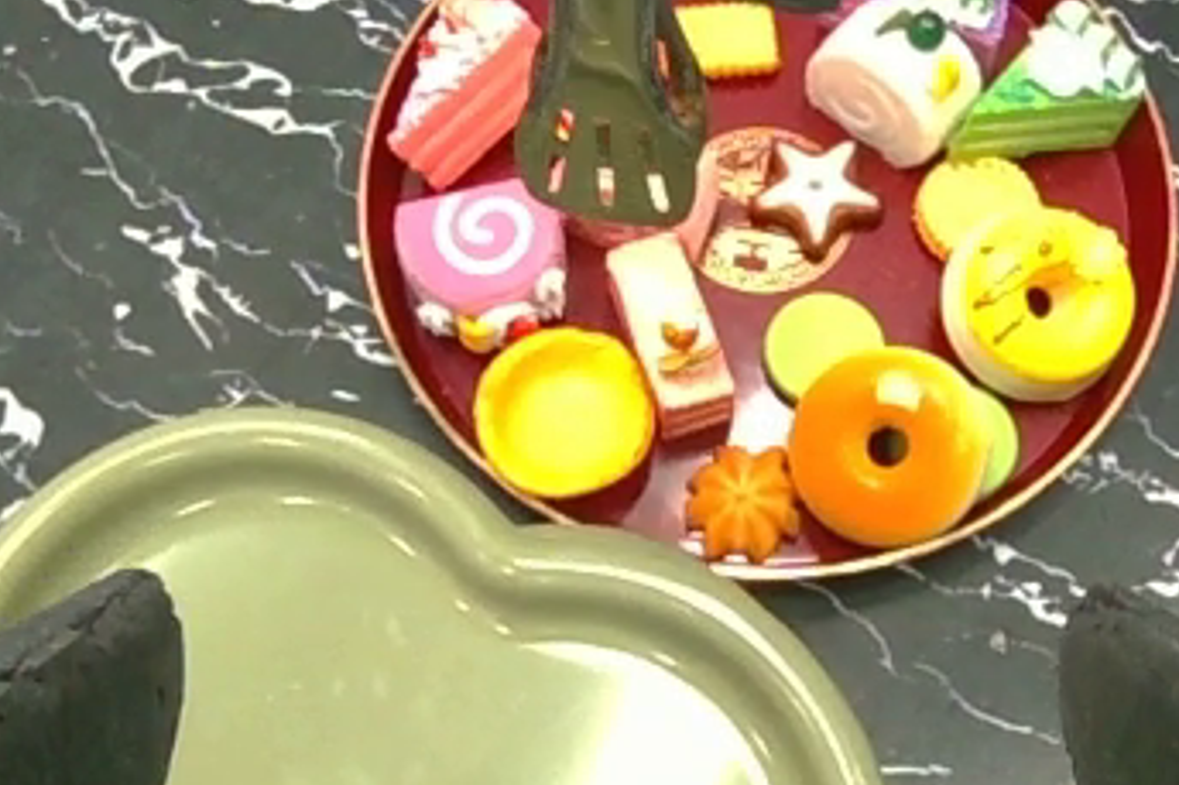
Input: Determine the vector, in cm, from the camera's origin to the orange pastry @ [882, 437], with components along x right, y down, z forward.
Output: (8.4, 0.6, 51.2)
